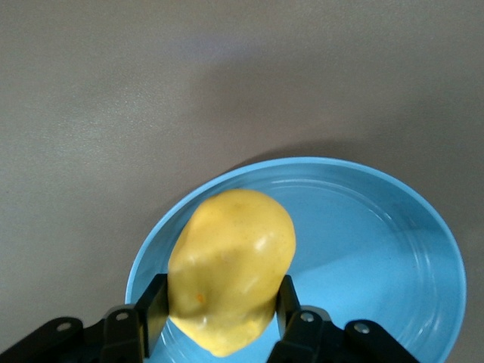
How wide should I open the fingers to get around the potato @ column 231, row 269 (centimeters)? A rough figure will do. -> roughly 6 centimeters
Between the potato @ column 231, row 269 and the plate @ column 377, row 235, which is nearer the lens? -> the potato
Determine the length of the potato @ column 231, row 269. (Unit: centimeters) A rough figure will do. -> roughly 8 centimeters
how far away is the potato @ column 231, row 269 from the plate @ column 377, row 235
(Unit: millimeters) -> roughly 97 millimeters
